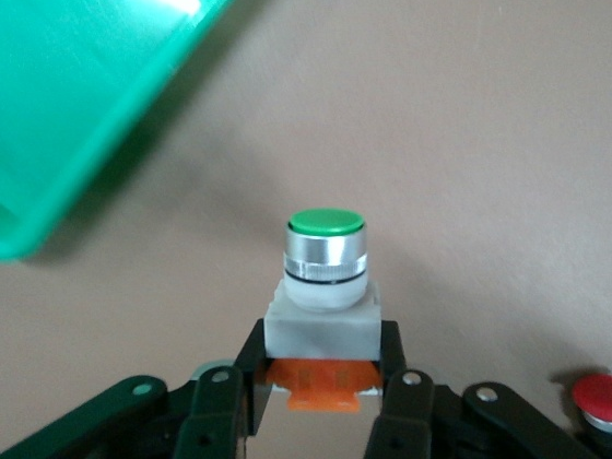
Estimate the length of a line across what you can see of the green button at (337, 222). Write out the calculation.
Physical size: about 2.3 cm
Endpoints: (290, 222), (363, 222)
Size in pixels = 363 - 290 = 73 px
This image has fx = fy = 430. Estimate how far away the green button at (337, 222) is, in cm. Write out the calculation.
Distance = focal length * physical size / size in pixels = 430 * 2.3 / 73 = 13.5 cm
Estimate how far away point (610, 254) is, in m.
0.27
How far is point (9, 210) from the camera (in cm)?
25.7
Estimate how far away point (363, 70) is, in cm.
25.2
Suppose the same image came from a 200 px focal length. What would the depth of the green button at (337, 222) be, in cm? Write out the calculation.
Distance = focal length * physical size / size in pixels = 200 * 2.3 / 73 = 6.3 cm
